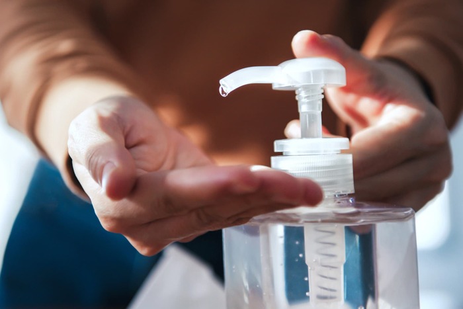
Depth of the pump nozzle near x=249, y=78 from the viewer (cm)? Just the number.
31.5
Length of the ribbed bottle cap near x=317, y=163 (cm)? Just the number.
3.4
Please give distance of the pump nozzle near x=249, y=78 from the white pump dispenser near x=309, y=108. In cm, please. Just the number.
2.8
